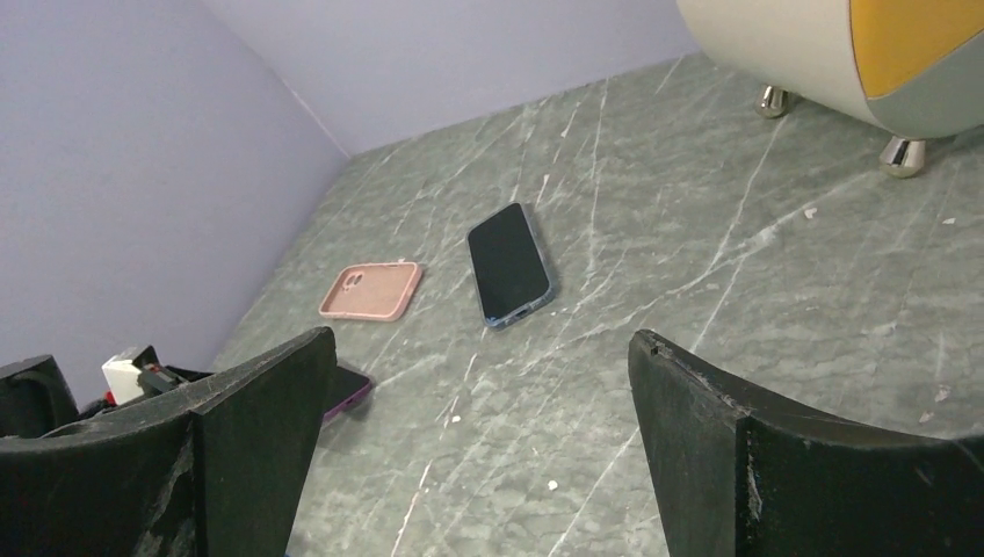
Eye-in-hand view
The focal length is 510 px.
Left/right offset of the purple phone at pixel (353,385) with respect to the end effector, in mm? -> 144 millimetres left
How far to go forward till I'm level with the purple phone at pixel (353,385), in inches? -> around 6.3 inches
